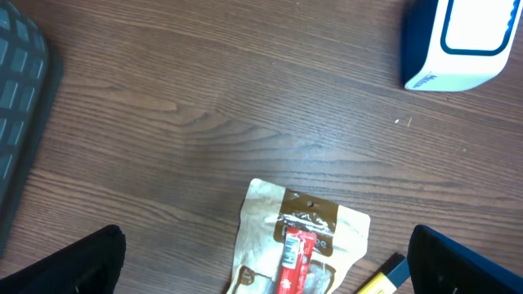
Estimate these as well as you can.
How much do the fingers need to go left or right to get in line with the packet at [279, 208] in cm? Right by 1.9 centimeters.
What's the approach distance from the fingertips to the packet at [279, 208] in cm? 18.1 centimeters.
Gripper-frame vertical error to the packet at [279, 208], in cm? Down by 13.2 centimeters.
